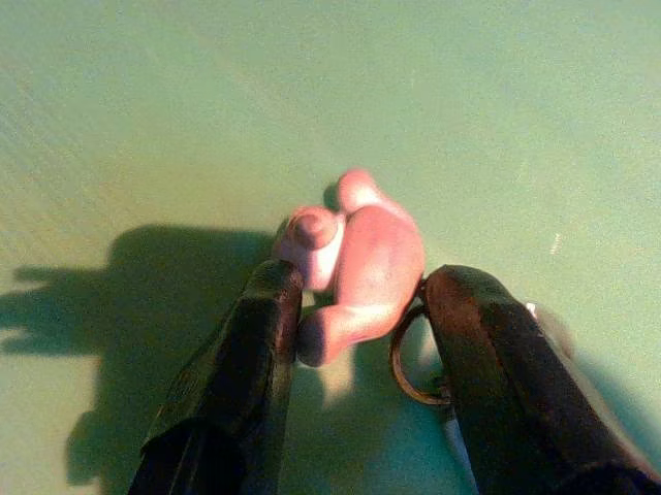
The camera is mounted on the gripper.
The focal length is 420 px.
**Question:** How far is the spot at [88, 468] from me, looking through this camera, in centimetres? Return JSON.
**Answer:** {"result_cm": 10}

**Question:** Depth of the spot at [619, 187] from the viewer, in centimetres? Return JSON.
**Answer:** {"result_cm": 16}

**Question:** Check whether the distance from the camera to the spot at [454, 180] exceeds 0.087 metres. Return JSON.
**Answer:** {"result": true}

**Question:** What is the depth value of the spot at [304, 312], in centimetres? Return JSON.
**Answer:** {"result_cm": 11}

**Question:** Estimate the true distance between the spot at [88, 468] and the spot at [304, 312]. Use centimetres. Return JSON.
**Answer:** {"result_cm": 6}

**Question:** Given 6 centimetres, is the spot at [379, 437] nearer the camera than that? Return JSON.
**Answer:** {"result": false}

